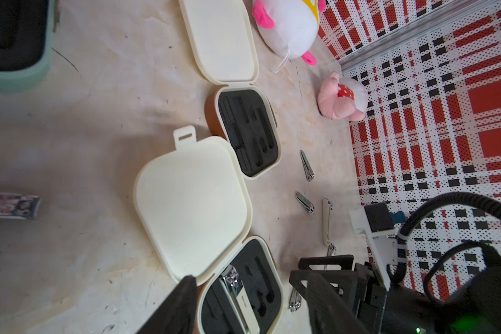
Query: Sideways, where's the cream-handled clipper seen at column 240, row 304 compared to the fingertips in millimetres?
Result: left 9 millimeters
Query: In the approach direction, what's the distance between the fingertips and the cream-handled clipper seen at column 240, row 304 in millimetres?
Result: about 58 millimeters
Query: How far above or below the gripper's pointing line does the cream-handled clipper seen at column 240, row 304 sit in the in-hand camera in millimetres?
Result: down 109 millimeters
